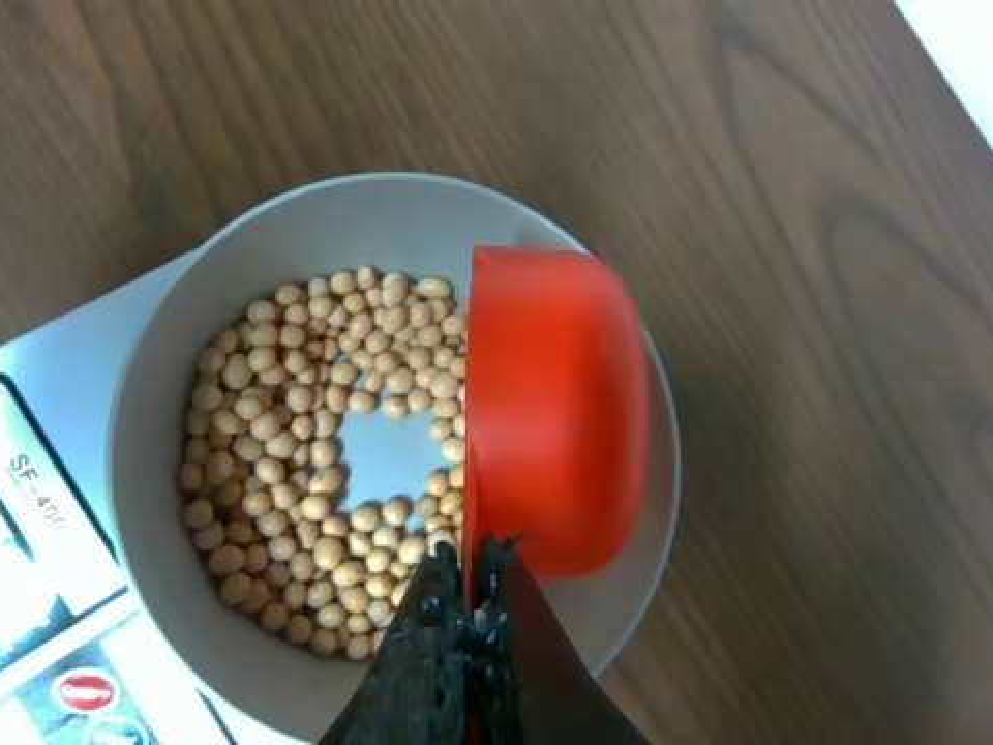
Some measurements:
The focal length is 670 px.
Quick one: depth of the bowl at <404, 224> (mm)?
The distance between the lens and the bowl at <404, 224> is 163 mm.
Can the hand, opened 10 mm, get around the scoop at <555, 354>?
No
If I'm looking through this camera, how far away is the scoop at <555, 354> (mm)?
Looking through the camera, the scoop at <555, 354> is about 104 mm away.
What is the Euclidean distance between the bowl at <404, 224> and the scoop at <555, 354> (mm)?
Measured in 3D, the distance from the bowl at <404, 224> to the scoop at <555, 354> is 73 mm.
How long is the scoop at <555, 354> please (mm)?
Lengthwise, the scoop at <555, 354> comes in at around 55 mm.
